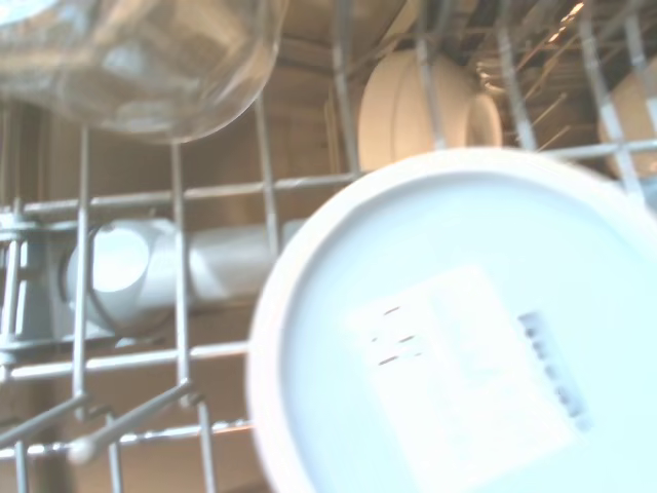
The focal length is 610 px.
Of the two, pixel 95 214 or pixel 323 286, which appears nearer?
pixel 323 286

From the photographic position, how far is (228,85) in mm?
187

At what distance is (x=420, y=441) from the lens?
96 millimetres

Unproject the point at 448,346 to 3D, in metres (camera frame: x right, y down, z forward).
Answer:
(0.018, 0.015, 0.099)

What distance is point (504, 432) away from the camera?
0.10 m

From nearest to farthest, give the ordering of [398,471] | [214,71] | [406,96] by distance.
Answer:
[398,471] < [214,71] < [406,96]

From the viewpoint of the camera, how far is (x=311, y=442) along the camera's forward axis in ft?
0.30

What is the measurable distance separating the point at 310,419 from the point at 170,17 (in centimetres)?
8.8

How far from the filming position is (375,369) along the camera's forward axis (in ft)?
0.32

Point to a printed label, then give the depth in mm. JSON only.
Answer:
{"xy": [463, 350], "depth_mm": 99}

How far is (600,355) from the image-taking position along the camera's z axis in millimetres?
99

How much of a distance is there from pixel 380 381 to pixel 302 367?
13mm

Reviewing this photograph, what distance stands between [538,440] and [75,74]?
4.30 inches

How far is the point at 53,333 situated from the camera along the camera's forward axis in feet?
0.69

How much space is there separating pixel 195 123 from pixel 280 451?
13.0cm

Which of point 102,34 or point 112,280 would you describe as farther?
point 112,280

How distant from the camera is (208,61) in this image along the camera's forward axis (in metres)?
0.17

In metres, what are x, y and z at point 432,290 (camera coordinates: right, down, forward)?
(0.016, 0.007, 0.100)
